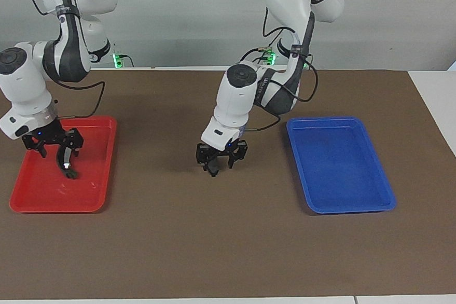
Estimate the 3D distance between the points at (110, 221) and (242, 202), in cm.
37.8
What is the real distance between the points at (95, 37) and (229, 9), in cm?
83.8
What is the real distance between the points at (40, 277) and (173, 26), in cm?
143.9
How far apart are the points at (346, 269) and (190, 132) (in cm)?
59.5
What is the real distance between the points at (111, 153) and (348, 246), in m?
0.731
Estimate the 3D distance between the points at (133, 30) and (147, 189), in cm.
118.9
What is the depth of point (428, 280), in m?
0.817
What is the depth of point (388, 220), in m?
0.906
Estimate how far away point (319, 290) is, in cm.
79.3
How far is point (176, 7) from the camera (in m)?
1.727
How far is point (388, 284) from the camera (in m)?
0.809
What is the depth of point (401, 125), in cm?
110.9
